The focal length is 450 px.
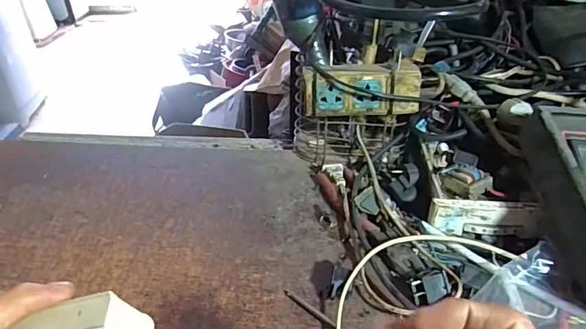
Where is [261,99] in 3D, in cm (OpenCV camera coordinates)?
(-13.2, -27.4, 188.3)

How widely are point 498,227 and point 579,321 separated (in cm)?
11.7

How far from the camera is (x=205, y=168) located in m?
0.587

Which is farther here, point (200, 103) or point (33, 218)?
point (200, 103)

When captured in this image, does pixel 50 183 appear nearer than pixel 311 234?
No

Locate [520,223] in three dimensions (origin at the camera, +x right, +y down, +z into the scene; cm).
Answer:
(24.5, 6.4, 48.0)

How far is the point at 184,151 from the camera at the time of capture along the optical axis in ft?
2.040

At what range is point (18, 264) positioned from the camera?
0.435 m

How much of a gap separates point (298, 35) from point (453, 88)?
8.24 inches

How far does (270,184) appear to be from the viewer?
56.1 centimetres

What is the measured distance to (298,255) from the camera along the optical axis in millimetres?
463

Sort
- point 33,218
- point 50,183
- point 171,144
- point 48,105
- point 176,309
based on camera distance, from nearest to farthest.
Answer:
point 176,309 → point 33,218 → point 50,183 → point 171,144 → point 48,105

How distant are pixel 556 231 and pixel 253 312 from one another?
29.5 cm

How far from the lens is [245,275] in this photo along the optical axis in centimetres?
43.6

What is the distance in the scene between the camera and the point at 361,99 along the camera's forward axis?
0.521 m

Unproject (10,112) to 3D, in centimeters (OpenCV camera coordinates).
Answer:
(-139.0, -25.5, 219.6)

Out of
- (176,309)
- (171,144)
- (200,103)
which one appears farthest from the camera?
(200,103)

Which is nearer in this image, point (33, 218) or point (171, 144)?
point (33, 218)

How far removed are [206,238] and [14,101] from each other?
2.171m

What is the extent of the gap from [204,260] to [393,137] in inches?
11.29

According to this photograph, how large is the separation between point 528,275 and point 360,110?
0.808 ft

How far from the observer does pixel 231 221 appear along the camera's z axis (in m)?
0.503

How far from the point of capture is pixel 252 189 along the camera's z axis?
0.552 metres
